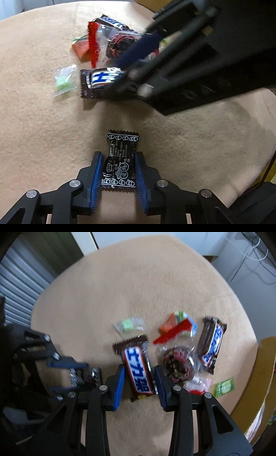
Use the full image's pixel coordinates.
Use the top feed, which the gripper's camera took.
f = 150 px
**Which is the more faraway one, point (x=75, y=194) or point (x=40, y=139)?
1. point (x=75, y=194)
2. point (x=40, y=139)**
2

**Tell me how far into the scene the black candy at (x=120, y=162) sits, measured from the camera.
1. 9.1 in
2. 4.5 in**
2

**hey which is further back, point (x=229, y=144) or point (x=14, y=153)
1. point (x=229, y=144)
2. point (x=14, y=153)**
1

